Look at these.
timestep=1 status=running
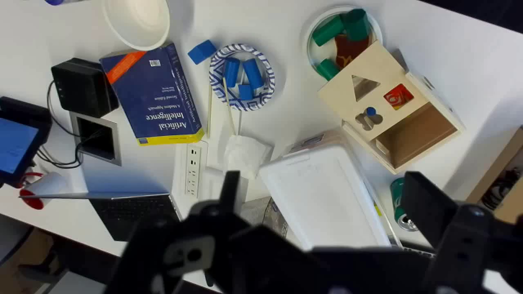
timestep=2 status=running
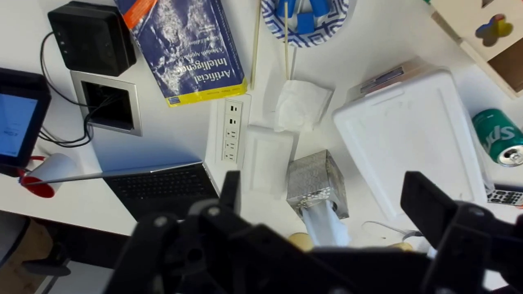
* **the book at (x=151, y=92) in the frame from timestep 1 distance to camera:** 729 millimetres.
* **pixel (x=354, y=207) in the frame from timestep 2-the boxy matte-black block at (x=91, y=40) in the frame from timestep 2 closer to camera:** The boxy matte-black block at (x=91, y=40) in the frame from timestep 2.
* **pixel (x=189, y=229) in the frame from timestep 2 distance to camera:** 113 millimetres.
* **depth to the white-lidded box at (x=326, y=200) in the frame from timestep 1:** 657 millimetres.
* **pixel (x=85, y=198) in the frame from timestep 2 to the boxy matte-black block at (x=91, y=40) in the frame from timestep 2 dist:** 795 millimetres.
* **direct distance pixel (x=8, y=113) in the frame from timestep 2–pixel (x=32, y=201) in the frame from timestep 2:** 631 millimetres.
